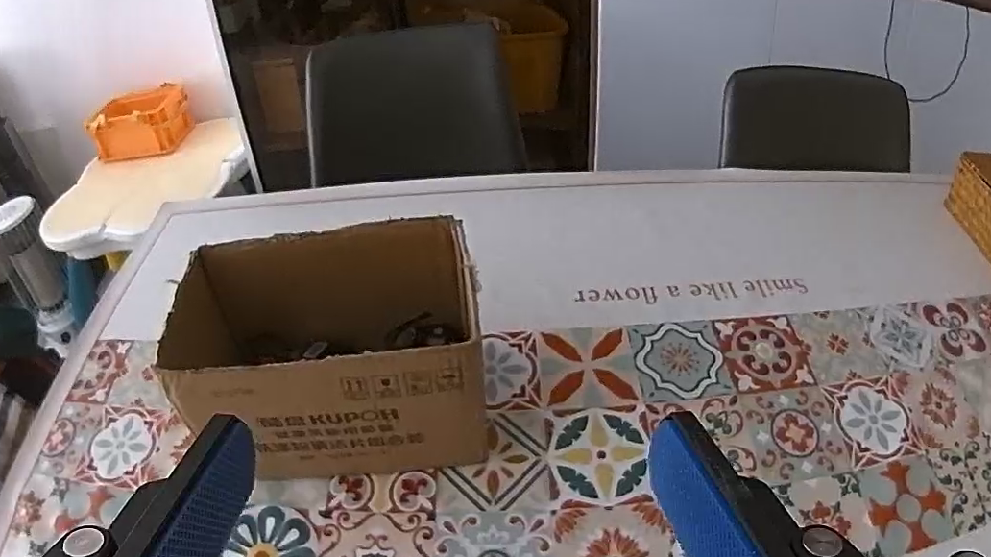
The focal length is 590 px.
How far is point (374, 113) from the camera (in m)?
1.069
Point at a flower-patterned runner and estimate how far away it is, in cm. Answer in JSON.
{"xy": [877, 419], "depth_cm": 44.5}
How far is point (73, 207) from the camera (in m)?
1.407
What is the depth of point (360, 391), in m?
0.395
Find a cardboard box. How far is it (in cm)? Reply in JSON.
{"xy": [375, 410], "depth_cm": 41.1}
